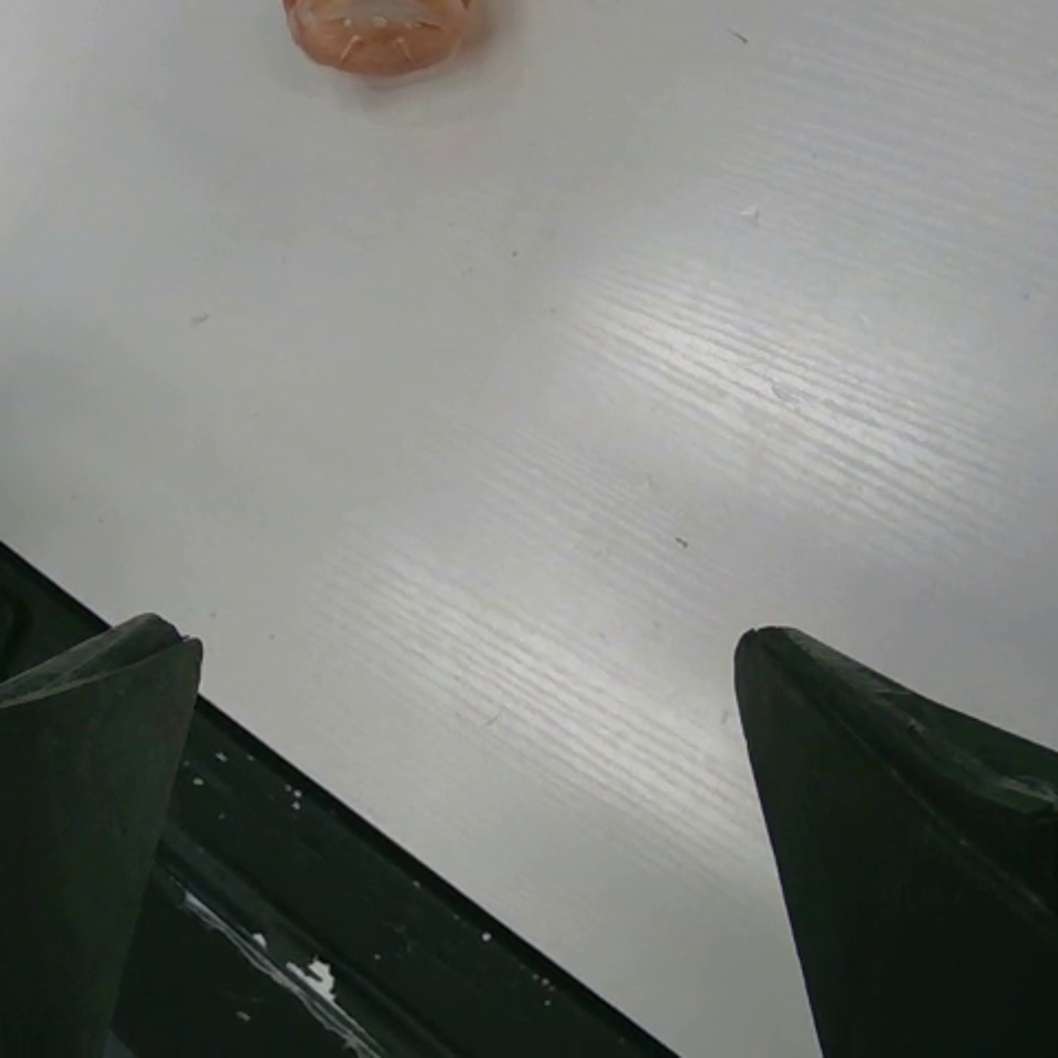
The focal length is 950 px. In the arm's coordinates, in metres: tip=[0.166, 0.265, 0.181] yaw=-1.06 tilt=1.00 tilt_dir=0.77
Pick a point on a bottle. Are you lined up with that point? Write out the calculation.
Bottle: at (378, 54)
Going straight down, the gripper lands at: (669, 620)
Gap right in the image ~ -0.098 m
Gap up in the image ~ 0.202 m
Image right, in the arm's axes = (cos(yaw), sin(yaw)) = (cos(-1.06), sin(-1.06)) = (0.489, -0.872)
Image up, in the arm's axes = (-sin(yaw), cos(yaw)) = (0.872, 0.489)
Move = gap right * image right + gap up * image up = -0.098 * (0.489, -0.872) + 0.202 * (0.872, 0.489) = (0.128, 0.184) m
Target = tip + move = (0.166, 0.265) + (0.128, 0.184) = (0.294, 0.449) m
Length of the move = sqrt(0.128**2 + 0.184**2) = 0.224 m
Lined up (within 0.02 m)? 0.224 >= 0.02, so no
